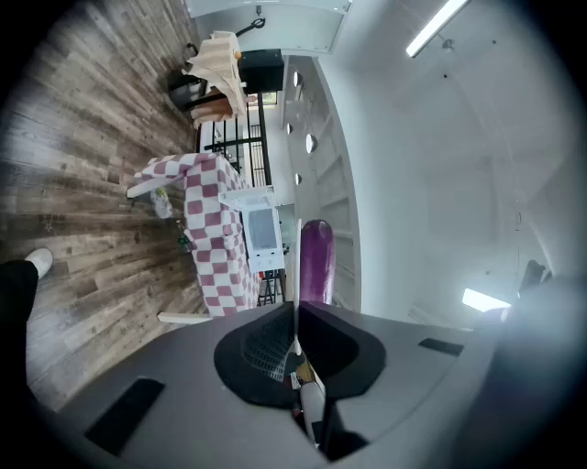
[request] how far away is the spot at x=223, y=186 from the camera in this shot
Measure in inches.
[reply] Estimated at 25.2 in.
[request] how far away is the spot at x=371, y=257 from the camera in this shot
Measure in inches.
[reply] Estimated at 78.5 in.
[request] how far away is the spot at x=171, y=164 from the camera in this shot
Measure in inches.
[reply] Estimated at 20.8 in.
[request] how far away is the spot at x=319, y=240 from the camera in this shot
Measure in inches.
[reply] Estimated at 5.5 in.
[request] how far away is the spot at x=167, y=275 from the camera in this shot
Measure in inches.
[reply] Estimated at 35.2 in.
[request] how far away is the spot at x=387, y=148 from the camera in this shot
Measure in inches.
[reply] Estimated at 73.6 in.
